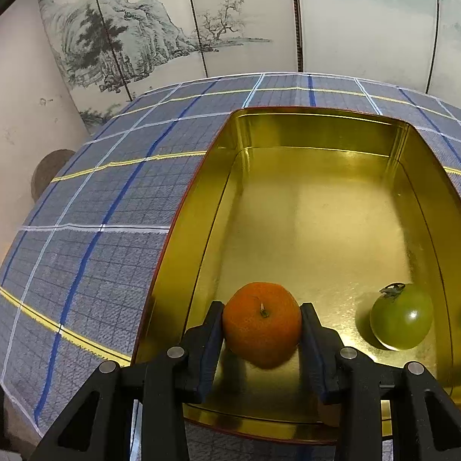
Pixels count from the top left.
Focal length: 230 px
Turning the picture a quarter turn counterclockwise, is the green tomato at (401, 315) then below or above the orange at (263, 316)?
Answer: Above
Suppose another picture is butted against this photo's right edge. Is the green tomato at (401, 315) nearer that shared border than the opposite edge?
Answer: Yes
